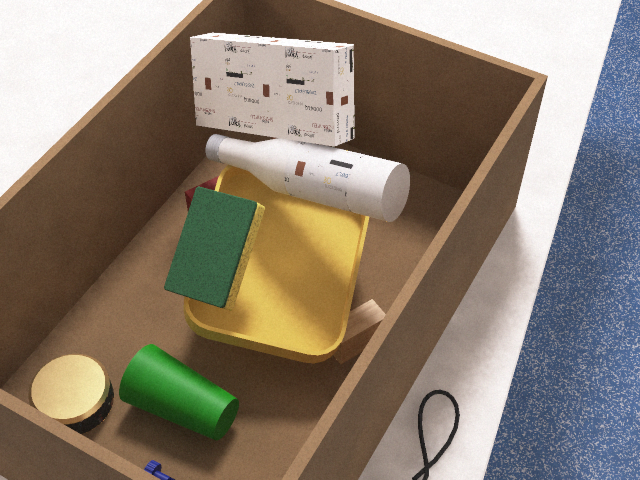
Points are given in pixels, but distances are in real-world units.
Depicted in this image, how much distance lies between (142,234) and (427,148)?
0.371 metres

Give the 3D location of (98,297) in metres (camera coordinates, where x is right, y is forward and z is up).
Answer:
(-0.260, 1.115, -0.067)

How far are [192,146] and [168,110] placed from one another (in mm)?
96

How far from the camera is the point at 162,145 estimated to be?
114.4 cm

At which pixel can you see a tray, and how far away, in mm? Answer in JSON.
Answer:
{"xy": [288, 277], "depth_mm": 1043}

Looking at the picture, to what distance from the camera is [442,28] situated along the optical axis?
1.423 metres

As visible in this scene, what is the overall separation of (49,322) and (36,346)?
30 mm

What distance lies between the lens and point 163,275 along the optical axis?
1.135 m

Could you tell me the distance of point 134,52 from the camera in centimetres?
139.0

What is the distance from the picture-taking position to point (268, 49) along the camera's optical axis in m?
0.978

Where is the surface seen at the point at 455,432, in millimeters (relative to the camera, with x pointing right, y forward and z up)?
(143, 1006, -204)

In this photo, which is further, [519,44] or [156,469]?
[519,44]

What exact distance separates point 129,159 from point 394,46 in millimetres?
332

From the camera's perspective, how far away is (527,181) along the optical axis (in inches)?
48.51

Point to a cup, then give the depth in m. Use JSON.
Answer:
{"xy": [177, 393], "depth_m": 0.968}

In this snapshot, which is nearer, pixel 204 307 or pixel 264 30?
pixel 204 307

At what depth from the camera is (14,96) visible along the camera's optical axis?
1332 millimetres

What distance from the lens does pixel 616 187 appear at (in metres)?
2.247

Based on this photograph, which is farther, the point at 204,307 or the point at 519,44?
the point at 519,44
